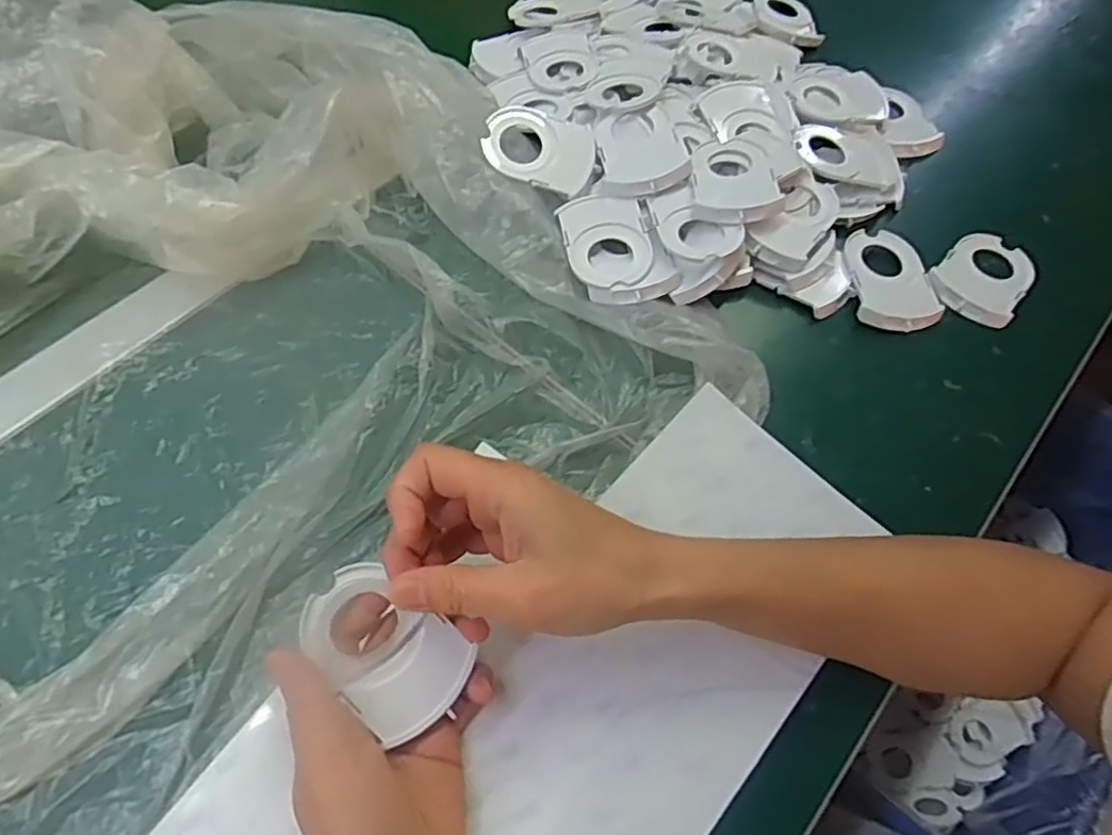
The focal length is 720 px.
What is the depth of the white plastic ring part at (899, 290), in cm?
48.3
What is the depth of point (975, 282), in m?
0.485
